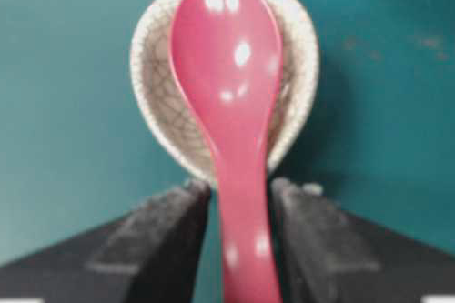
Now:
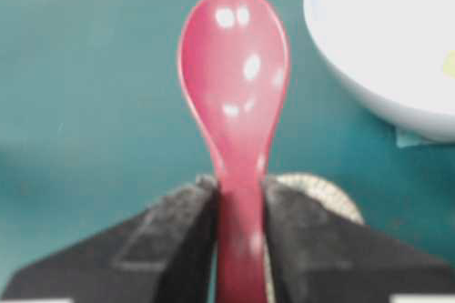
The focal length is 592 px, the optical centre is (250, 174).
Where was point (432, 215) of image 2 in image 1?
[393, 34]
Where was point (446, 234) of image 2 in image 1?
[409, 54]
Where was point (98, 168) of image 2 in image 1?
out of view
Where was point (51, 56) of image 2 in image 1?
out of view
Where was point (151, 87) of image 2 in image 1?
out of view
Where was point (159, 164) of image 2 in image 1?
out of view
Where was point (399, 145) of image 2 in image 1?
out of view
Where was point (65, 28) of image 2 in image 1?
out of view
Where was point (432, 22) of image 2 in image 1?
out of view
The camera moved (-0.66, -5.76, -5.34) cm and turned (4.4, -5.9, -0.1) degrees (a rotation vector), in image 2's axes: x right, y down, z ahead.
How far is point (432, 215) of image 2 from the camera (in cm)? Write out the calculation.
Match in image 1: (393, 34)
Lens distortion: small
With the camera's turn undone = (393, 34) rotated by (-4.4, 5.9, 0.1) degrees = (457, 78)
Shift in y = 78 - 215 = -137 px
Pixels from centre = 78 - 174 = -96 px
Depth = (focal length * move down - pixels from centre * move ahead) / shift = (592 * (-5.76) - (-96) * (-5.34)) / (-137) = (-3409.92 - 512.64) / (-137) = -3922.56 / (-137) = 28.6 cm
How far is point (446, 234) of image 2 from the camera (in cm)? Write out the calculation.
Match in image 1: (409, 54)
Lens distortion: small
With the camera's turn undone = (409, 54) rotated by (-4.4, 5.9, 0.1) degrees = (474, 98)
Shift in y = 98 - 234 = -136 px
Pixels from centre = 98 - 174 = -76 px
Depth = (focal length * move down - pixels from centre * move ahead) / shift = (592 * (-5.76) - (-76) * (-5.34)) / (-136) = (-3409.92 - 405.84) / (-136) = -3815.76 / (-136) = 28.1 cm
